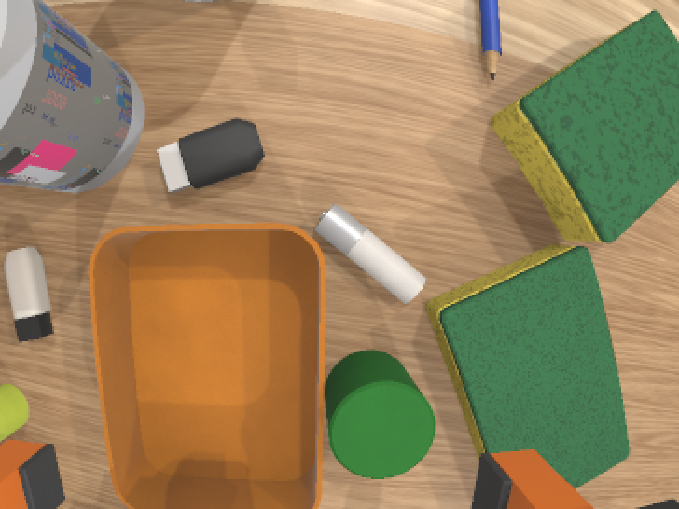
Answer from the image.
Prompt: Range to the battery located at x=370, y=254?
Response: About 18.5 cm

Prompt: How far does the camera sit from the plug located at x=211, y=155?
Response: About 17.8 cm

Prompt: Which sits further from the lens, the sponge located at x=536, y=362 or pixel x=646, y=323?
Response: Pixel x=646, y=323

